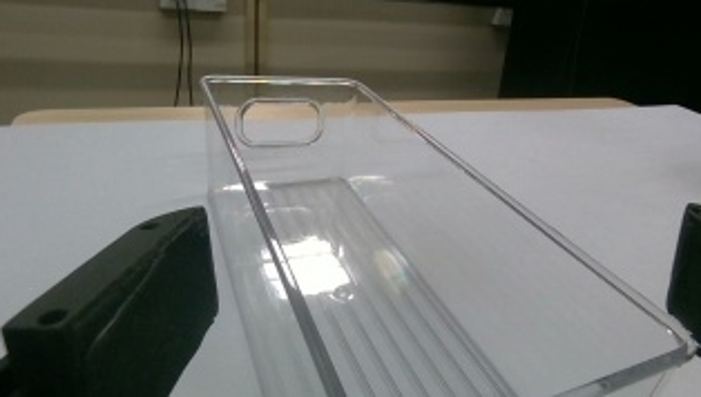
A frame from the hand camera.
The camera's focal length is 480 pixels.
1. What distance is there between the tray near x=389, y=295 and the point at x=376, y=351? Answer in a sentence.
That's roughly 3.8 centimetres.
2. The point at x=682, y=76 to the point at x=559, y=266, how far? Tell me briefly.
approx 151.1 centimetres
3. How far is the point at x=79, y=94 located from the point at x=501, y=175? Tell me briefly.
Roughly 132.2 centimetres in a straight line.
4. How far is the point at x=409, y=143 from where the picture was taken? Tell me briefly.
Depth: 25.4 centimetres.
